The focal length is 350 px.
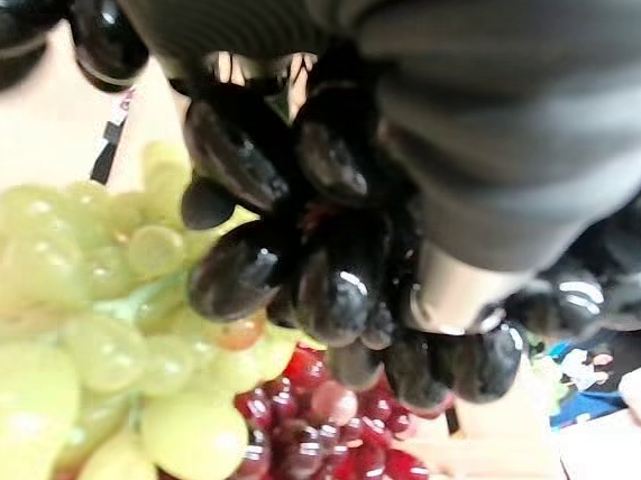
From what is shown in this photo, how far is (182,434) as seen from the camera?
10.9 cm

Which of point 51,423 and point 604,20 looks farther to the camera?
point 51,423

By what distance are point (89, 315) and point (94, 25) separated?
0.080 metres

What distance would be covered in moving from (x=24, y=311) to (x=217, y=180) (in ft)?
0.256

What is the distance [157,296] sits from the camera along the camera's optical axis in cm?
11.9

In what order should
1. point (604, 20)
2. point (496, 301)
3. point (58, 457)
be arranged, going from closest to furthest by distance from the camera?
1. point (604, 20)
2. point (496, 301)
3. point (58, 457)

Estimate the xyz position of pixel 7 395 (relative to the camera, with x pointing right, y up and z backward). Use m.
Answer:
(-0.073, -0.036, -0.079)

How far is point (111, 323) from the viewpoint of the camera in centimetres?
10.7

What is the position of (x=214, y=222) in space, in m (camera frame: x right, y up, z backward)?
(-0.031, 0.005, -0.102)

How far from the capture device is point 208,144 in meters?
0.082

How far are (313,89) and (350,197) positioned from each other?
0.024 meters

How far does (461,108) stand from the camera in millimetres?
47

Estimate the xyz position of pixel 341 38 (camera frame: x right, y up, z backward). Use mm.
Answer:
(4, 36, -67)

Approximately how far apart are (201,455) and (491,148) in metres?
0.119

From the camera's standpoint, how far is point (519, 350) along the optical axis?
0.088 meters

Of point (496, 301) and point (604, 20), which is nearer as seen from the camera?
point (604, 20)

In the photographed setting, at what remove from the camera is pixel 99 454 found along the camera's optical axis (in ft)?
0.348

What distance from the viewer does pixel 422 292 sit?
0.252 ft

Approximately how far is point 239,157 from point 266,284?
30 millimetres

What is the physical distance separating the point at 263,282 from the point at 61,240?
0.248ft

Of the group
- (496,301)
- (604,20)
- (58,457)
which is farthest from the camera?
(58,457)

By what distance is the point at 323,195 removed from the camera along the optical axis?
0.083m

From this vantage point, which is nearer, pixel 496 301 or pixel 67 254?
pixel 496 301
